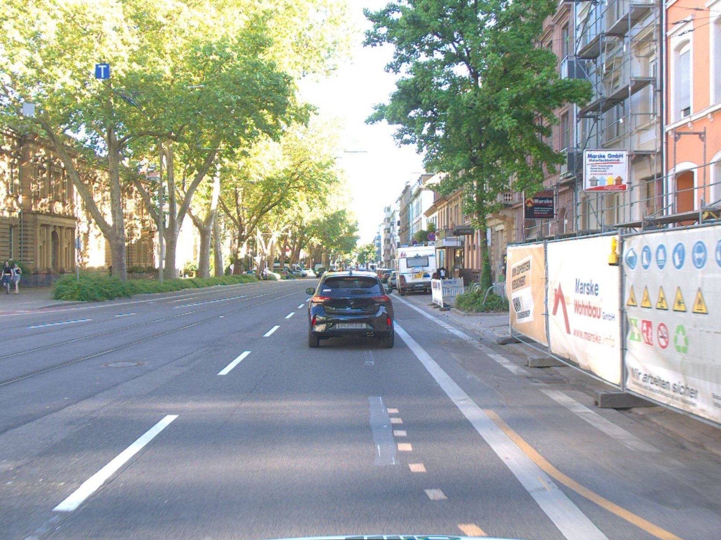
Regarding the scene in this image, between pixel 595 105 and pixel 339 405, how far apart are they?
62.5ft

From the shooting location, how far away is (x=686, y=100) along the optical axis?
20039mm

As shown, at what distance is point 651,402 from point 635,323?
901 mm

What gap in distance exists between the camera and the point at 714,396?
22.3 feet

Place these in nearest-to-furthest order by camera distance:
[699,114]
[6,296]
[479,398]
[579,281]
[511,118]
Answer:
[479,398], [579,281], [699,114], [511,118], [6,296]

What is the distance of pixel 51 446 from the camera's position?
641 cm

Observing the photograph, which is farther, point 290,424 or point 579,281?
point 579,281

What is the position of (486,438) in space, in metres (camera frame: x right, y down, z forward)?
(1.16, 1.49, 6.71)

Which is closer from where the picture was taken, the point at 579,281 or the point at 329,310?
the point at 579,281

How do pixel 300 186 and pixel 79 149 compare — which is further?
pixel 300 186

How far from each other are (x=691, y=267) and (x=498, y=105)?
16090 millimetres

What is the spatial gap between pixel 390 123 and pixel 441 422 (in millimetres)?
19317

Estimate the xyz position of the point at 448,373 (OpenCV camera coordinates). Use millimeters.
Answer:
(1322, 1483, 10927)

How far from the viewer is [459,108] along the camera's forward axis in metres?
22.8

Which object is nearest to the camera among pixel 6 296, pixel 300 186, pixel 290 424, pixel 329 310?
pixel 290 424

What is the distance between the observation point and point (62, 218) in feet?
183

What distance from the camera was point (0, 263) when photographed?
48596 mm

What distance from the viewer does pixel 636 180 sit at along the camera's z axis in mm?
23080

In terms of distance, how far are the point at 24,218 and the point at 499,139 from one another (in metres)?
38.4

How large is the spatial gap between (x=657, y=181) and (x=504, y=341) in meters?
8.49

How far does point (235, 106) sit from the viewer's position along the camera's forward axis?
34012mm

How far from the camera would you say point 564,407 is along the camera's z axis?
842cm

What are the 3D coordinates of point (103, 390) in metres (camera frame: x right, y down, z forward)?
(-3.28, 1.47, 9.30)
